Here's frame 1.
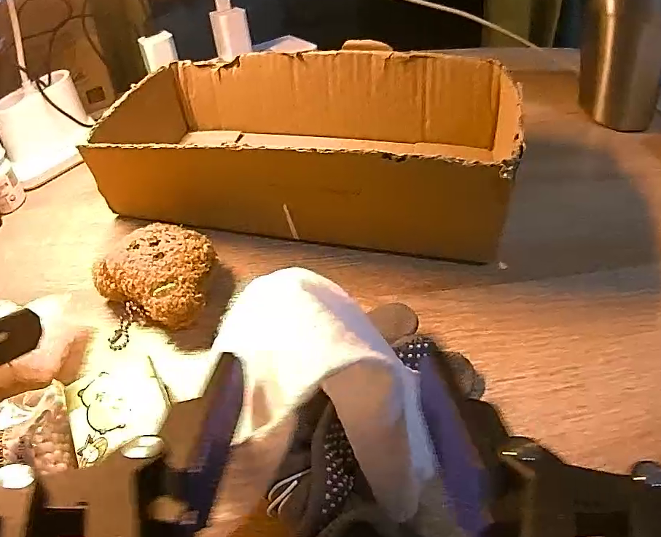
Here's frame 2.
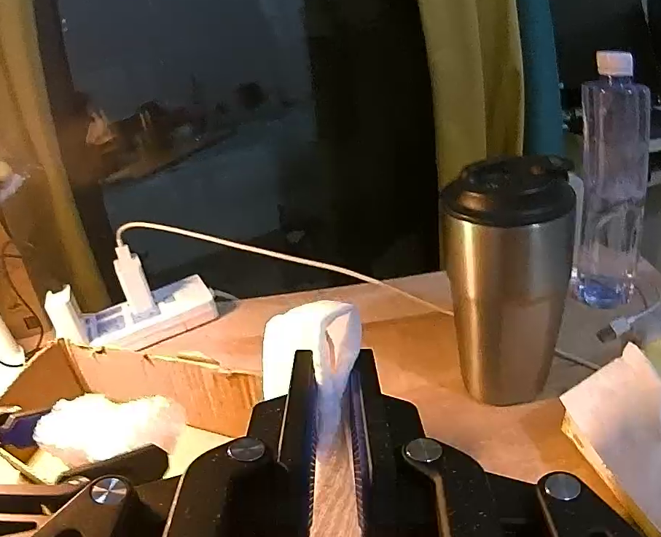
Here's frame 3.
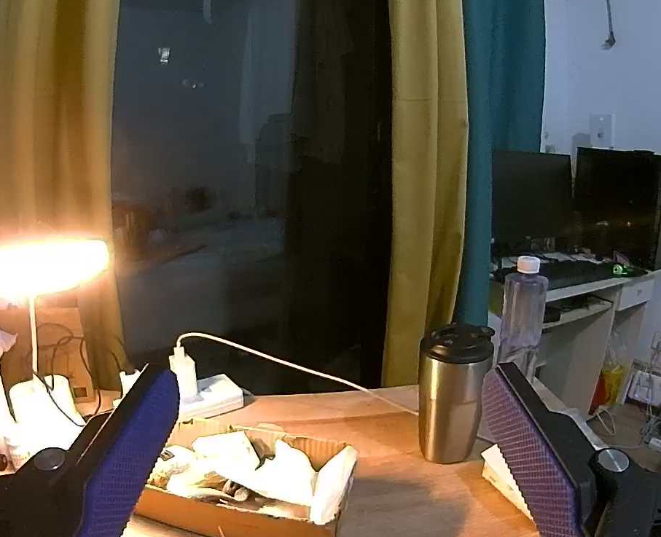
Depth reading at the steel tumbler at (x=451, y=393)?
0.484 meters
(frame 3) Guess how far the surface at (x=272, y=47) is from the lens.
1.081 meters
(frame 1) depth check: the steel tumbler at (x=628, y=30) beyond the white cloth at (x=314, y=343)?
Yes
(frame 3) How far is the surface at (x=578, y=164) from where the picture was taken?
1.669 meters
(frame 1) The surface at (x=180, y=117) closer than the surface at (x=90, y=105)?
Yes
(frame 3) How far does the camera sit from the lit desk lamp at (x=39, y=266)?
0.379 meters
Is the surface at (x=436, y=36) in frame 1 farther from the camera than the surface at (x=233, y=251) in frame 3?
No
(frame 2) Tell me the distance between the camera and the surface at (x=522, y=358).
0.280 meters
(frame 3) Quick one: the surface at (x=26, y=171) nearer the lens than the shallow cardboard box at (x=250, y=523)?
No
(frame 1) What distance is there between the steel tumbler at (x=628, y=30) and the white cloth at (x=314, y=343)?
0.323 meters
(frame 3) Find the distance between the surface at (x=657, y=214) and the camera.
1.374 meters
